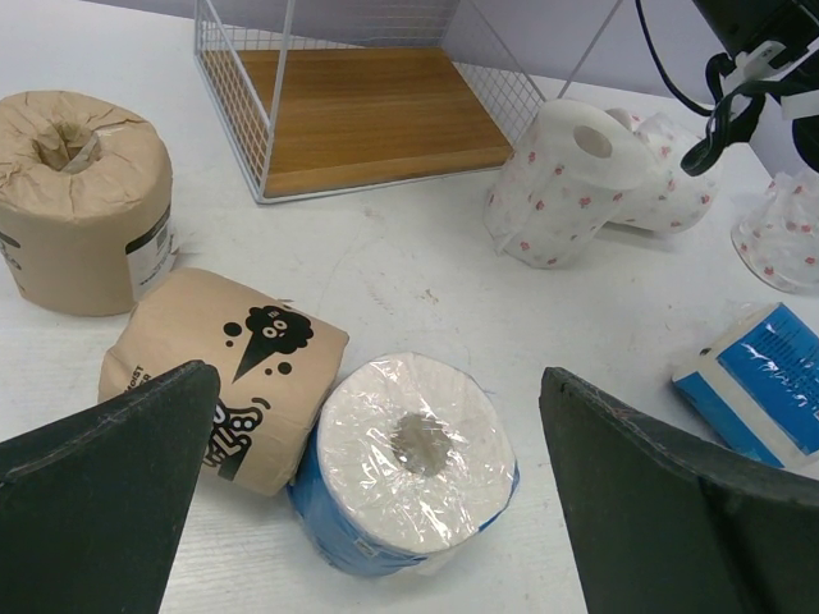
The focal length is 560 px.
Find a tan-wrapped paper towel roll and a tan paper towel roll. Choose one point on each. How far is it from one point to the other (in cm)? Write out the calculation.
Tan-wrapped paper towel roll: pixel (64, 156), depth: about 33.2 cm
Tan paper towel roll: pixel (204, 319), depth: about 30.5 cm
Difference across the image: about 13.6 cm
Depth difference = 33.2 - 30.5 = 2.7 cm
Straight-line distance = sqrt(difference across the image^2 + depth difference^2) = sqrt(13.6^2 + 2.7^2) = 13.9 cm
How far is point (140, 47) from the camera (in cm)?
53.7
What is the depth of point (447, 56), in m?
0.672
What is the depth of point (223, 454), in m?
0.296
